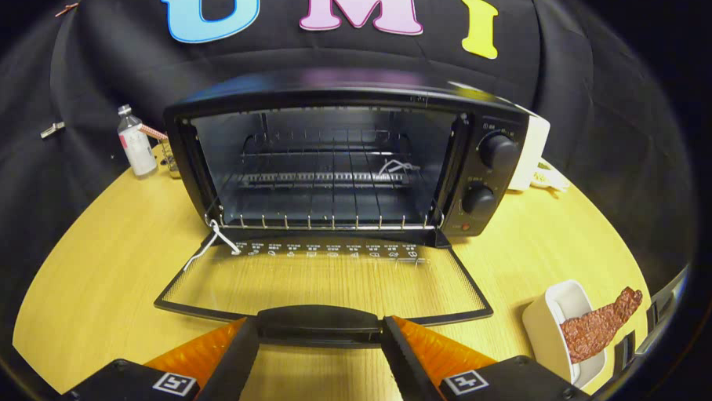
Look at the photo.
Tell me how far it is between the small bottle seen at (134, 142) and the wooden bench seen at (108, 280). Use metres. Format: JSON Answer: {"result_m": 0.316}
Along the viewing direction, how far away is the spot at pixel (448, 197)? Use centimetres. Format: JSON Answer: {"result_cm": 25.3}
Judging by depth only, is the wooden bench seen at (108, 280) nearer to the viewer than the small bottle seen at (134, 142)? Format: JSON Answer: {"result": true}
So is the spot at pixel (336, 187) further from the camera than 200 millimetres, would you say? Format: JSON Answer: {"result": true}
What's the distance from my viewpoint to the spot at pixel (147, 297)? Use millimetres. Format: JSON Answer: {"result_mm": 198}
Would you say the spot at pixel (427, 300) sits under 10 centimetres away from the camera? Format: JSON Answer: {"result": false}
